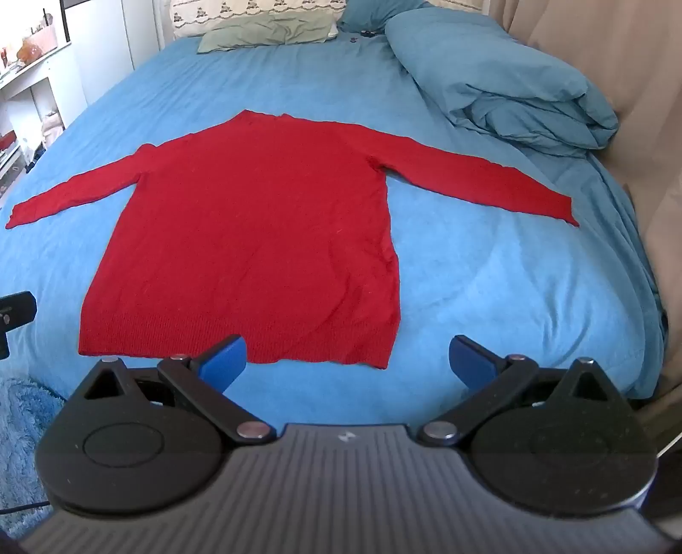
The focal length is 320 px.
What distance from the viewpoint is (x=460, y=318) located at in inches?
14.34

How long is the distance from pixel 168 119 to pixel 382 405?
2.721ft

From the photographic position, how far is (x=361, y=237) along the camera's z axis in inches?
15.36

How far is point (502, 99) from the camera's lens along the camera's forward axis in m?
0.602

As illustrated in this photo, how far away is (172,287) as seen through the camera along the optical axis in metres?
0.308

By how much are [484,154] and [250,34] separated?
1179 millimetres

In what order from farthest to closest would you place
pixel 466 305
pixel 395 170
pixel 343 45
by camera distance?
pixel 343 45 > pixel 395 170 > pixel 466 305

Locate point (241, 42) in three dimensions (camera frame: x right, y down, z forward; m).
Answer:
(-0.464, -1.011, 1.093)

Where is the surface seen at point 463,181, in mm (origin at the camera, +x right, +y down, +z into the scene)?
(211, -156, 527)

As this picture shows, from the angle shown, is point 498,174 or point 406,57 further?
point 406,57

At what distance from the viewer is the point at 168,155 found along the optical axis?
511mm

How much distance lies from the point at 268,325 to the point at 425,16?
123.5 centimetres

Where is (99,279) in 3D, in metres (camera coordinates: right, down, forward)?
(-0.301, 0.013, 0.300)

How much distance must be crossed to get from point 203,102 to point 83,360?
760 millimetres

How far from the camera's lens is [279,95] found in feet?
2.447

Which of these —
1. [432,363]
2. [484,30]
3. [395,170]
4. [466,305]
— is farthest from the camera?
[484,30]

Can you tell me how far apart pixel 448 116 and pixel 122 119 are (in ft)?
2.997

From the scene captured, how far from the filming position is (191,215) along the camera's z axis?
0.388 meters

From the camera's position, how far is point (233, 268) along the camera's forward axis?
334 millimetres

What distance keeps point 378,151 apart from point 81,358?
567 millimetres

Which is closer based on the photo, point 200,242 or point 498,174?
point 200,242

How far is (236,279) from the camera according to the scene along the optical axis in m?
0.325

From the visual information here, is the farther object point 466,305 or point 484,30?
point 484,30
